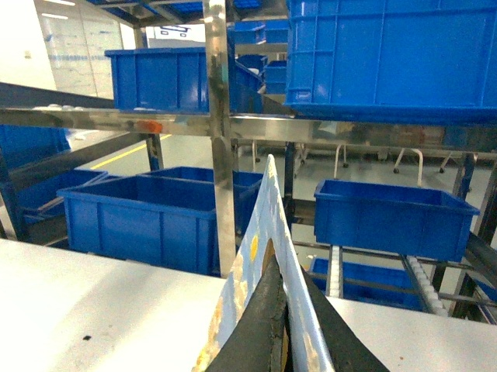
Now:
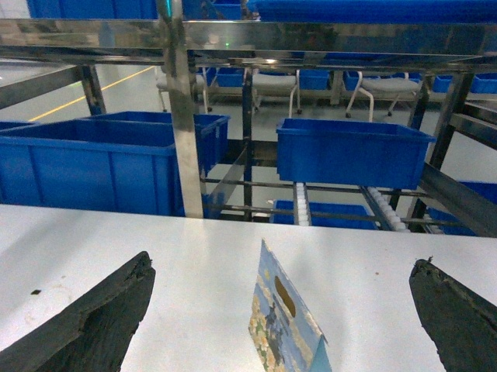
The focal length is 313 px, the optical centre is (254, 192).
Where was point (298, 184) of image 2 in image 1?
[334, 248]
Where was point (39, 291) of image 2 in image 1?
[89, 337]
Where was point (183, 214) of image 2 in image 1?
[219, 274]
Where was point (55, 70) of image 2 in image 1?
[125, 132]
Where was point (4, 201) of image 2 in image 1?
[71, 247]
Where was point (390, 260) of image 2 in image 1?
[418, 345]
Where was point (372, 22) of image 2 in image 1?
[395, 120]
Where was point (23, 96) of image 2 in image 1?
[98, 154]
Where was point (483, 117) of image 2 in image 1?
out of view
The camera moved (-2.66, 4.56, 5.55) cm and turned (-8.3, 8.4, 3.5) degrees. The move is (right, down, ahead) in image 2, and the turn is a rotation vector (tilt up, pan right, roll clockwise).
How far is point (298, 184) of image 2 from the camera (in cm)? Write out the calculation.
In image 1: (334, 248)
Lens distortion: small
With the camera's turn undone = (334, 248) rotated by (8.3, -8.4, -3.5) degrees = (287, 198)
Parallax in y = 198 - 184 = 14 px
Pixels from centre = 198 - 192 = 6 px
Depth = (focal length · move down - pixels from centre · move ahead) / parallax = (313 · 4.56 - 6 · 5.55) / 14 = (1427.28 - 33.3) / 14 = 1393.98 / 14 = 99.6 cm
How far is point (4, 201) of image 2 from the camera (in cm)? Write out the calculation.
In image 1: (71, 247)
Lens distortion: small
With the camera's turn undone = (71, 247) rotated by (8.3, -8.4, -3.5) degrees = (10, 218)
Parallax in y = 218 - 201 = 17 px
Pixels from centre = 218 - 192 = 26 px
Depth = (focal length · move down - pixels from centre · move ahead) / parallax = (313 · 4.56 - 26 · 5.55) / 17 = (1427.28 - 144.3) / 17 = 1282.98 / 17 = 75.5 cm
